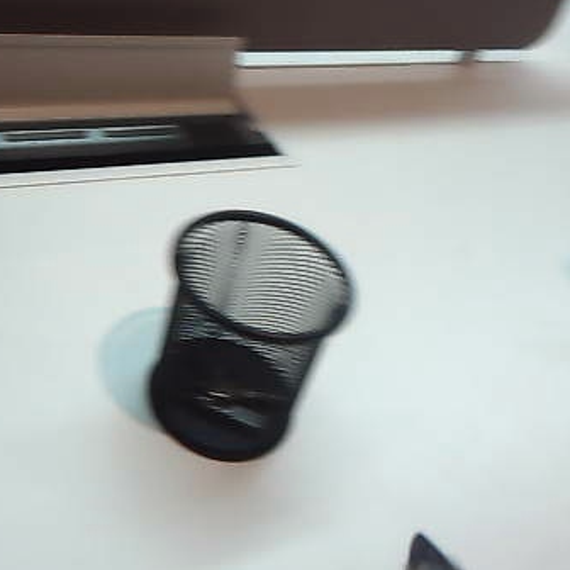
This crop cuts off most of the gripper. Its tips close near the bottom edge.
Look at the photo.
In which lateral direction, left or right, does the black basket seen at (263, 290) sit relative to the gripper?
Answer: Right.
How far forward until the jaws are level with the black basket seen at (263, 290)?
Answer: 0.288 m.
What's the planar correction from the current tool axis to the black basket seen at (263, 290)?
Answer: 0.037 m right, then 0.138 m down.
